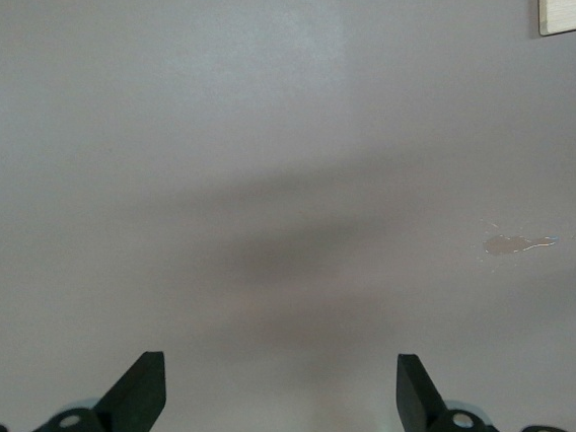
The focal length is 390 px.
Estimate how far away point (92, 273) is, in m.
0.545
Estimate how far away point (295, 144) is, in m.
0.516
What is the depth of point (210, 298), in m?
0.568
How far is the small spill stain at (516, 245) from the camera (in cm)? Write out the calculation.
Real size ≈ 10.6 cm
Edges: (484, 245), (552, 245)
Apparent size = 552 - 484 = 68 px
Distance = focal length · real size / apparent size = 390 · 10.6 / 68 = 60.8 cm
